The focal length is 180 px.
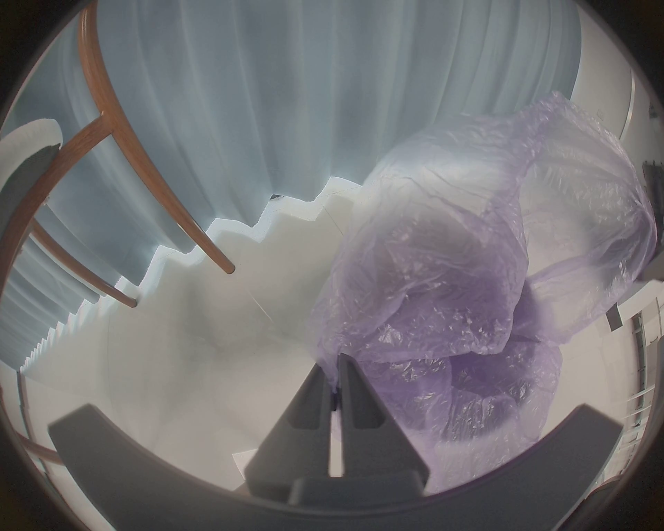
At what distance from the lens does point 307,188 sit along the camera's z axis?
46.9 cm

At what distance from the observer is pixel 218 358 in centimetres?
30.8

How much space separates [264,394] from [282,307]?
0.18m

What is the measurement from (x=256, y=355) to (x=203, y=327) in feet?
0.48

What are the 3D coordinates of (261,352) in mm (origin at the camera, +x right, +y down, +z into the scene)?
(-140, 170, 322)

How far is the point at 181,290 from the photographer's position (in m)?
0.39

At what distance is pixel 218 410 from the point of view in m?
0.25

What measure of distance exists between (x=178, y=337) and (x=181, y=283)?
0.488ft

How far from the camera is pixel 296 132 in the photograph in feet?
1.11

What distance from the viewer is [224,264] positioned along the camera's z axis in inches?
14.84

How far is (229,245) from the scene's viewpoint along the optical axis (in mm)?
465

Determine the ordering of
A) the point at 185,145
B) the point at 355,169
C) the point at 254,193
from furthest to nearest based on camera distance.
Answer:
the point at 355,169, the point at 254,193, the point at 185,145

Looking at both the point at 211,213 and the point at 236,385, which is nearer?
the point at 236,385

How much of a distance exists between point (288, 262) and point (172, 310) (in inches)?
13.14

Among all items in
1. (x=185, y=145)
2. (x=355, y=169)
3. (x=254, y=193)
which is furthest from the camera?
(x=355, y=169)

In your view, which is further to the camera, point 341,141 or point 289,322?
point 341,141

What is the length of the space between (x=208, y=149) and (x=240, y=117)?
0.321 feet

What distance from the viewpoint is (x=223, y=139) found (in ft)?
0.89

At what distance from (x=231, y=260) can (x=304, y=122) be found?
37.5 centimetres

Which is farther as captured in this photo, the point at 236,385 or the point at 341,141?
the point at 341,141

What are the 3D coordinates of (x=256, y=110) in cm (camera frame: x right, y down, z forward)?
(-16.7, -34.5, 30.1)

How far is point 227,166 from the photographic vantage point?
0.31 meters

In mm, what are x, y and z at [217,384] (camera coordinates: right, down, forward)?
(-228, 237, 280)
